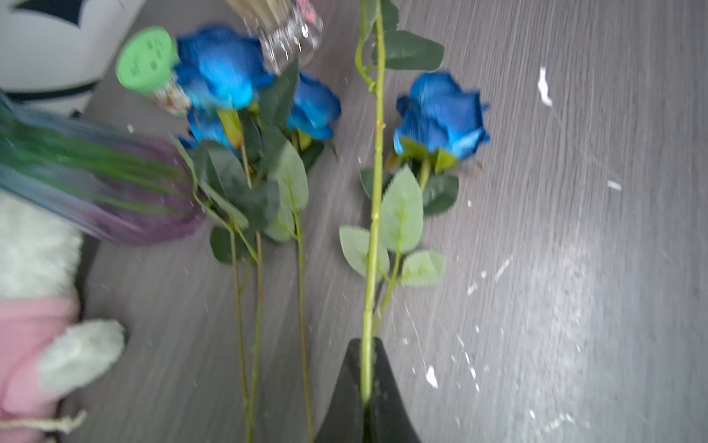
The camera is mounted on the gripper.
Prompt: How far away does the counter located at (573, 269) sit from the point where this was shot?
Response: Roughly 17.3cm.

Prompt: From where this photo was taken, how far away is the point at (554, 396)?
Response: Roughly 15.8cm from the viewpoint.

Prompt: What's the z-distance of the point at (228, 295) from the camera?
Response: It's 22.4cm away.

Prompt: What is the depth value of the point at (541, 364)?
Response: The camera is 16.4cm from the point at (541, 364).

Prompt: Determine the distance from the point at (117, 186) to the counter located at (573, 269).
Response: About 33.5cm apart.

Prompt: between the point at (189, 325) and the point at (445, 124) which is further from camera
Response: The point at (189, 325), it's more distant.

